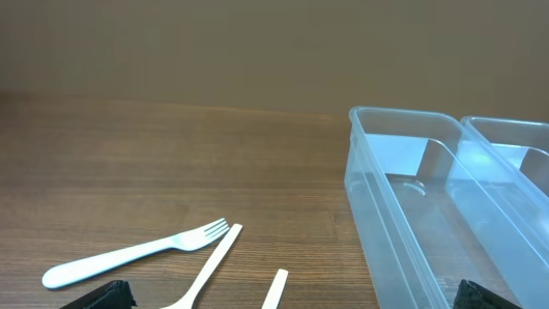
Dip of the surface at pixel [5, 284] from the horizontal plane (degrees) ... 0 deg
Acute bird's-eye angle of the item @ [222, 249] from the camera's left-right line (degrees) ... 70 deg
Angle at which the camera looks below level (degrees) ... 30 deg
